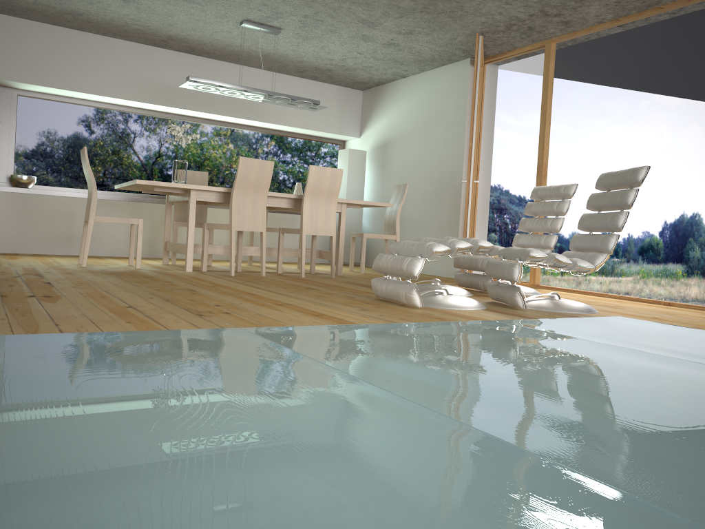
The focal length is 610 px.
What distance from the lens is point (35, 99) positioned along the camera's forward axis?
22.4 ft

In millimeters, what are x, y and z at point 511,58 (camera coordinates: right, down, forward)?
(1751, -2056, 6703)

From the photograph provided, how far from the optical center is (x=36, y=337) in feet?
6.69

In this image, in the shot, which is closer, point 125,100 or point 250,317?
point 250,317

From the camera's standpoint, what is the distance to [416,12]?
18.0ft

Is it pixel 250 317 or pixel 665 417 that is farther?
pixel 250 317

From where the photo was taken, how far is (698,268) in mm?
4701

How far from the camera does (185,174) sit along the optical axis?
18.7 ft

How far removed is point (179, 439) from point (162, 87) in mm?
6663

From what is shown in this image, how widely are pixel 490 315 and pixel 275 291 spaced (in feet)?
4.73

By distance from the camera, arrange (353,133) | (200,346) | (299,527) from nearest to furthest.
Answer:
(299,527) → (200,346) → (353,133)

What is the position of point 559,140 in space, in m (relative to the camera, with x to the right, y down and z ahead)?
(1.99, -1.02, 5.87)

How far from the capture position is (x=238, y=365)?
71.5 inches

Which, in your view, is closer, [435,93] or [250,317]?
[250,317]

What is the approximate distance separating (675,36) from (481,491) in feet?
16.6

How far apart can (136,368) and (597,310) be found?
3.24 m

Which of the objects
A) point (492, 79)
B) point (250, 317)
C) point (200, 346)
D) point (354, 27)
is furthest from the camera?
point (492, 79)

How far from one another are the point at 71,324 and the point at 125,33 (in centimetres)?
522

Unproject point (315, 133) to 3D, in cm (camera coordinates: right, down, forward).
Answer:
(-51, -156, 844)

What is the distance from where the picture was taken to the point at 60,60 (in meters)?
6.56

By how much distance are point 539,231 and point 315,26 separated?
9.67 feet

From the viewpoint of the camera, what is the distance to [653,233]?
5027 millimetres

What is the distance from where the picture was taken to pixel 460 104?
22.5ft
